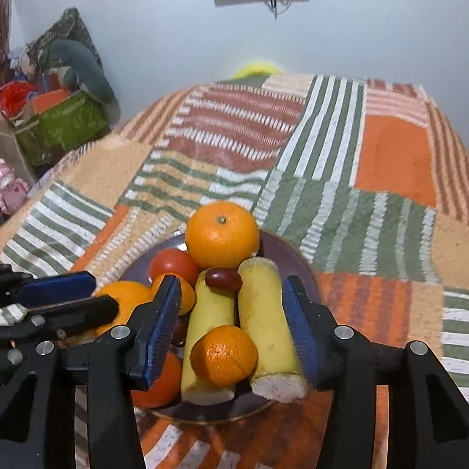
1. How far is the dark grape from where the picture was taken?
0.185 metres
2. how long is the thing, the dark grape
0.028 metres
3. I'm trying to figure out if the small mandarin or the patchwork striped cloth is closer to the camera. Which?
the small mandarin
